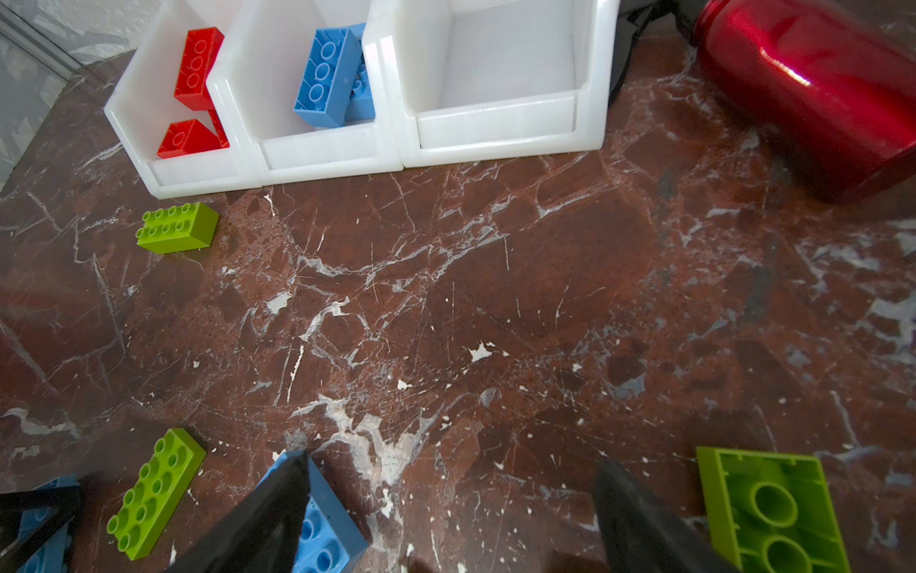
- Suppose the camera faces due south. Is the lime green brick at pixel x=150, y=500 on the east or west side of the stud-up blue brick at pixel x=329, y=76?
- East
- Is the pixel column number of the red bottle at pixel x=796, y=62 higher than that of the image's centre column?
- Yes
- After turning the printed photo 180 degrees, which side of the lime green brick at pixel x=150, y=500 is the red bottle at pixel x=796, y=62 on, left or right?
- Left
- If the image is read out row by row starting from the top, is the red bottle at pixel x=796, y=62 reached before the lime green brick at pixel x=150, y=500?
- Yes
